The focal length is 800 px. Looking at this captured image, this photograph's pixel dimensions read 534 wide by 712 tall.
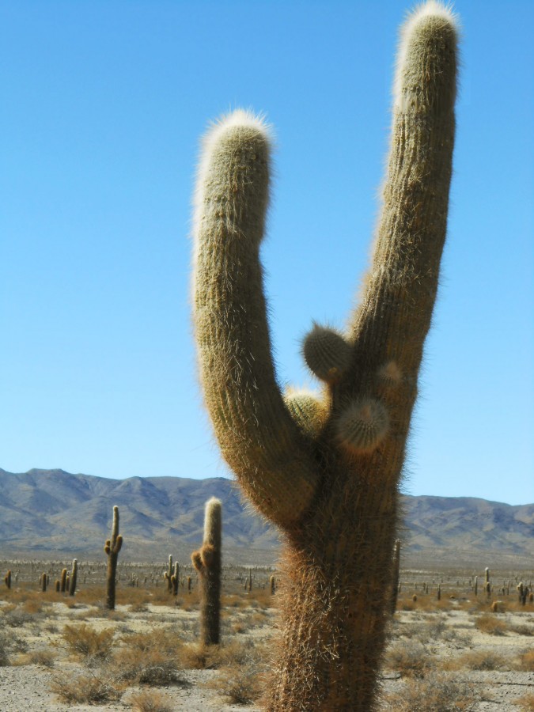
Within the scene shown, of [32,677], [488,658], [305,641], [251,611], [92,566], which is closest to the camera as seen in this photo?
[305,641]

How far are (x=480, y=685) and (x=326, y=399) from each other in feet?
36.1

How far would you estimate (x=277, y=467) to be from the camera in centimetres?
516

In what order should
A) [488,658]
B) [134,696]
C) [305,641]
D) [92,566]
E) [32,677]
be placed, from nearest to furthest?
[305,641]
[134,696]
[32,677]
[488,658]
[92,566]

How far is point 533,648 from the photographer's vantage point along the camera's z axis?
21109 mm

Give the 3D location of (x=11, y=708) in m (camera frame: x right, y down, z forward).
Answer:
(-3.73, 5.14, 11.73)

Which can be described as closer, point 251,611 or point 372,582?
point 372,582

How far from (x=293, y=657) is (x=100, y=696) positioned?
865 cm

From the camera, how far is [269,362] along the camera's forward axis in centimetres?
542

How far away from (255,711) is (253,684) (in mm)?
802

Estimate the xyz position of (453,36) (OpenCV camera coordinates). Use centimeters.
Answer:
(141, -240, 605)

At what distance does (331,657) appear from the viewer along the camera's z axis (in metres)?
5.14

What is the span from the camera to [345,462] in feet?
17.5

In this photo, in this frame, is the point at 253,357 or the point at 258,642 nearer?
the point at 253,357

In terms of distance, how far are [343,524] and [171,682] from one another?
1033 cm

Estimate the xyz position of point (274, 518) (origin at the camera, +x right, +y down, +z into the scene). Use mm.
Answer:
(47, 1078, 5332)

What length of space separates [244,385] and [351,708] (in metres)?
2.20

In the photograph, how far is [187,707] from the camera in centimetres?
1219

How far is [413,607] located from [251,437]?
1350 inches

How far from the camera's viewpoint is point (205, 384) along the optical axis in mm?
5426

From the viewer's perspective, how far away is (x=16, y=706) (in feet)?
39.0

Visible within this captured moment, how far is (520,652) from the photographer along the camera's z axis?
65.8 feet

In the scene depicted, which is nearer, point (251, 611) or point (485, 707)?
point (485, 707)
